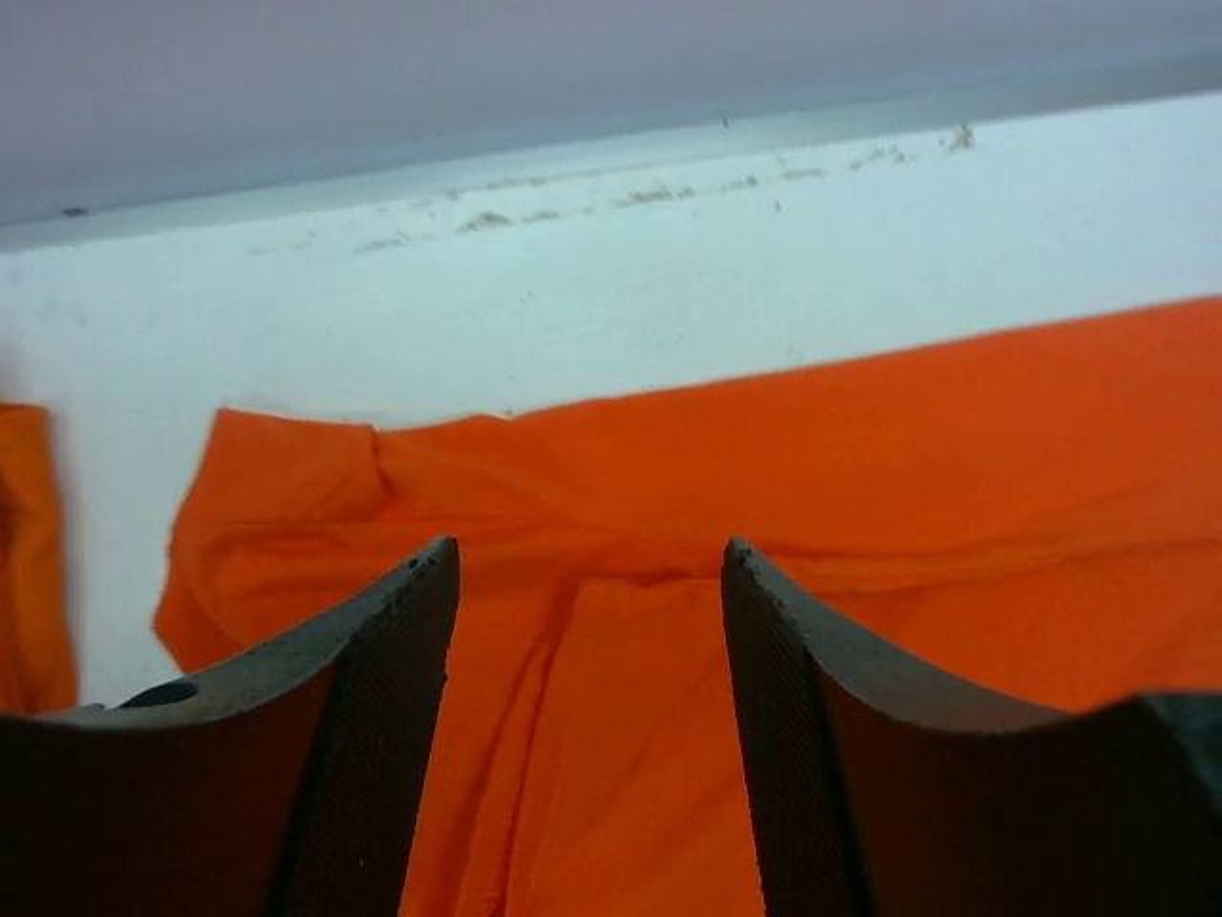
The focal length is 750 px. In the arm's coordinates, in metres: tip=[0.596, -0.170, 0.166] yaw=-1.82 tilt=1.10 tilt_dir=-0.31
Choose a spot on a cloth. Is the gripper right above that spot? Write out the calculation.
Cloth: at (999, 497)
Where the gripper would land: (547, 622)
Gap right in the image ≈ 0.193 m
Gap up in the image ≈ 0.054 m
Image right, in the arm's axes = (cos(yaw), sin(yaw)) = (cos(-1.82), sin(-1.82)) = (-0.247, -0.969)
Image up, in the arm's axes = (-sin(yaw), cos(yaw)) = (0.969, -0.247)
Move = gap right × image right + gap up × image up = 0.193 × (-0.247, -0.969) + 0.054 × (0.969, -0.247) = (0.005, -0.200) m
New position = tip + move = (0.596, -0.170) + (0.005, -0.200) = (0.601, -0.370) m
Length of the move = √(0.005² + (-0.200)²) = 0.200 m
Lined up (within 0.02 m)? 0.200 ≥ 0.02, so no
